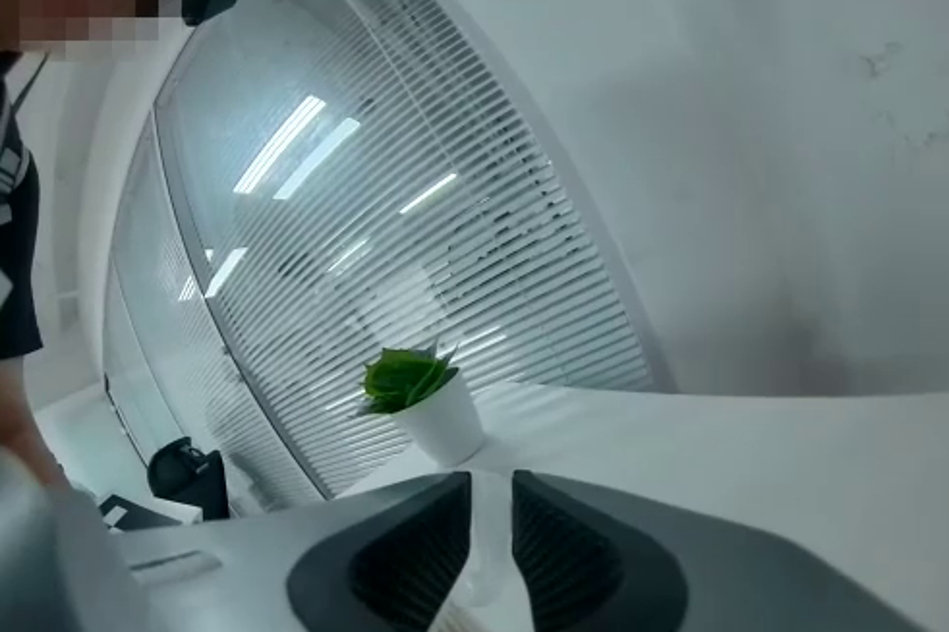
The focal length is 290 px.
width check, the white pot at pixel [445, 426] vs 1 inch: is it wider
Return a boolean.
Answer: True
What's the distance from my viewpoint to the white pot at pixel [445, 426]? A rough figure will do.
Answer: Roughly 13 inches.
